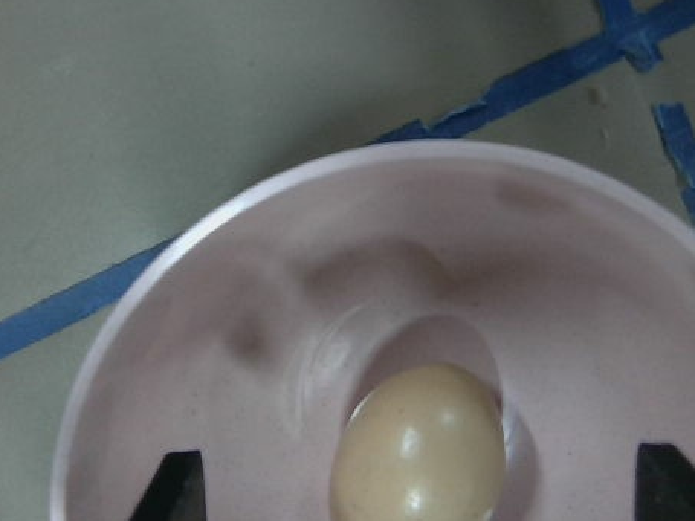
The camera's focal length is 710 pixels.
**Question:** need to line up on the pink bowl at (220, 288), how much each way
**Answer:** The offset is 4.5 cm to the left and 4.0 cm up.

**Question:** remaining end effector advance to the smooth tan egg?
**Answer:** The smooth tan egg is 0.9 cm ahead.

